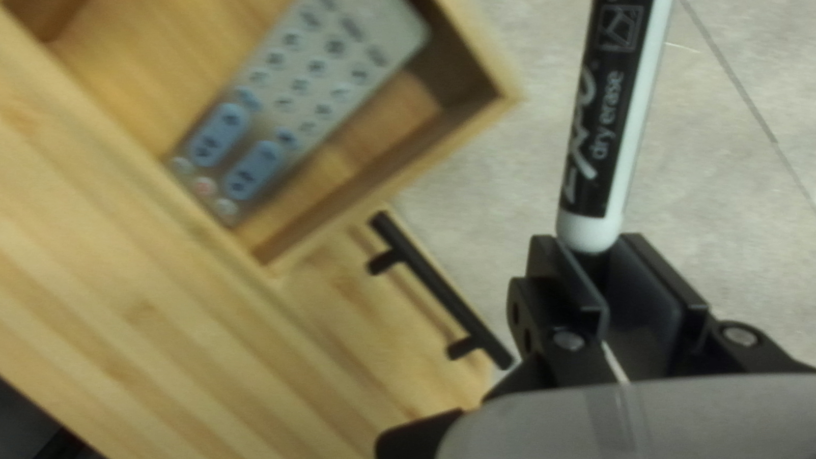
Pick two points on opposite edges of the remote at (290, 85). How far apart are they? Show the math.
Physical span: about 4.8 cm
Opposite edges: (256, 50), (334, 131)
Apparent span = sqrt((334 - 256)^2 + (131 - 50)^2) = 112 px
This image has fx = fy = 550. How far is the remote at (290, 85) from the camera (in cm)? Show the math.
Distance = focal length * physical span / apparent span = 550 * 4.8 / 112 = 23.6 cm
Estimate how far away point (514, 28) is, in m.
0.322
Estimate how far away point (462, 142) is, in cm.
20.9
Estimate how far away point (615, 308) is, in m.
0.156
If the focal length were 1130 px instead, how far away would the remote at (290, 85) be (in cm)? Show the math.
Distance = focal length * physical span / apparent span = 1130 * 4.8 / 112 = 48.4 cm
